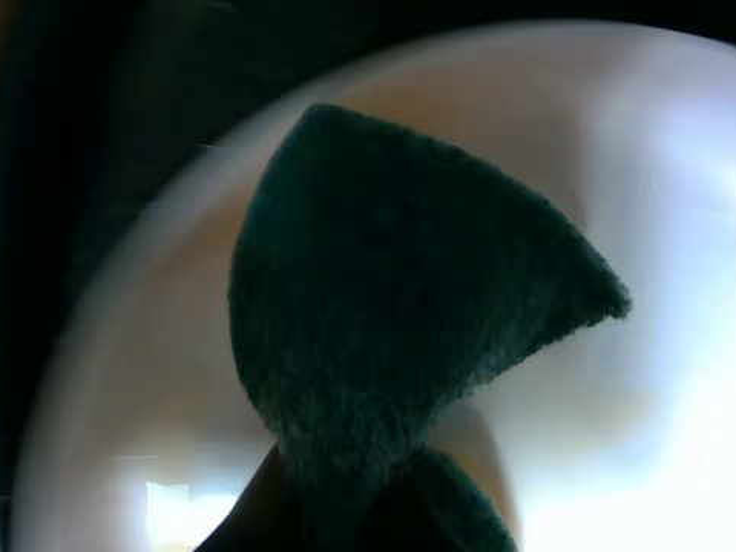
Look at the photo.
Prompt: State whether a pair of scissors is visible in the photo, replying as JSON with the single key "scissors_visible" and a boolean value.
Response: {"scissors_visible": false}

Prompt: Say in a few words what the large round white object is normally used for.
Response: holding or serving food

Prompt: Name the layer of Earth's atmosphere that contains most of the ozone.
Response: the stratosphere

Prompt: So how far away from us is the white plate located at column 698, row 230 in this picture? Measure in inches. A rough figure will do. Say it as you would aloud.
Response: Four inches

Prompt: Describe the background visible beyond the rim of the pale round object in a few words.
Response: a very dark, nearly black area

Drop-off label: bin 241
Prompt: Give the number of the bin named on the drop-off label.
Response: 241

